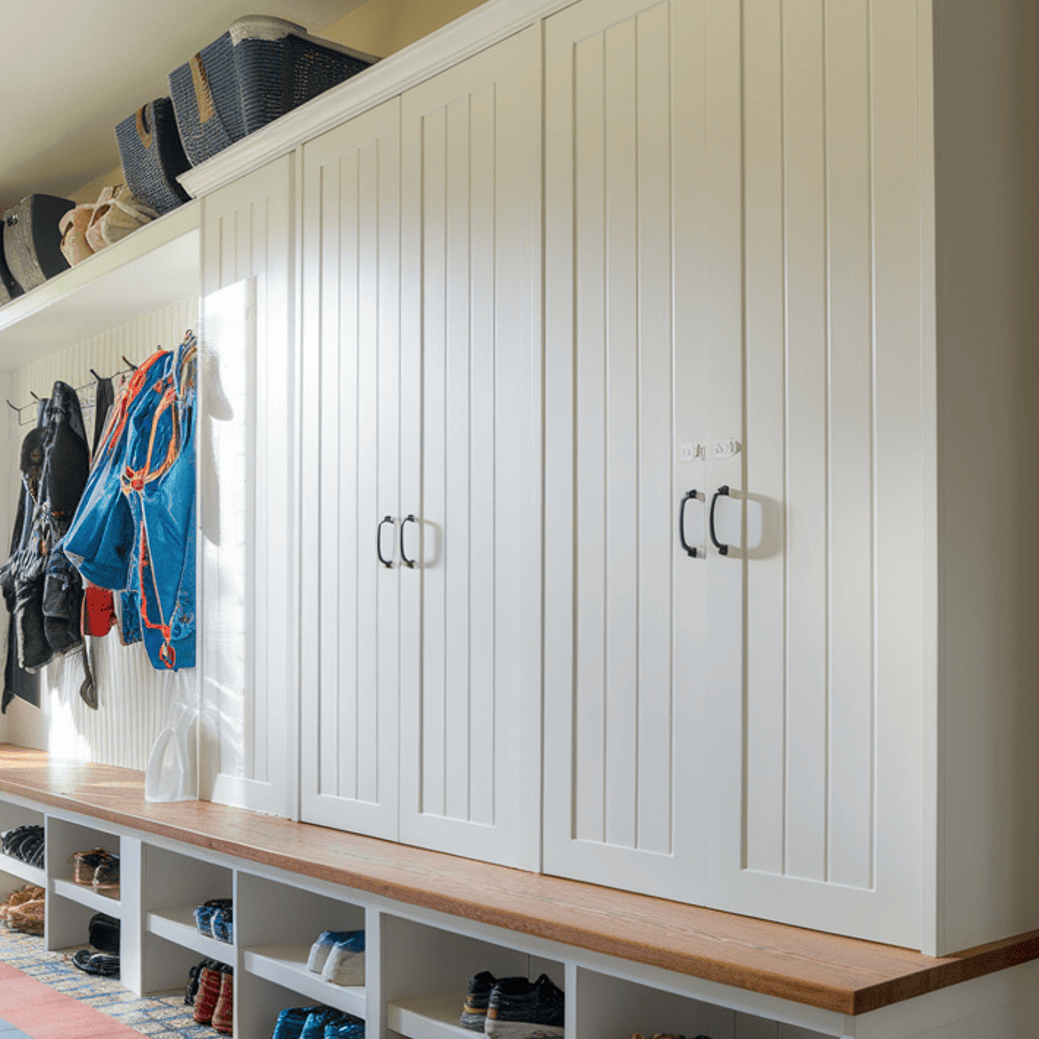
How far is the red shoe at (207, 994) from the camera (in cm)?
336.3
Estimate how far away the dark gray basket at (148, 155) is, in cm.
403.5
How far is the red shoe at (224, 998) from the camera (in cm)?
329.9
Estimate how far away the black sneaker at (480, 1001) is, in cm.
254.7
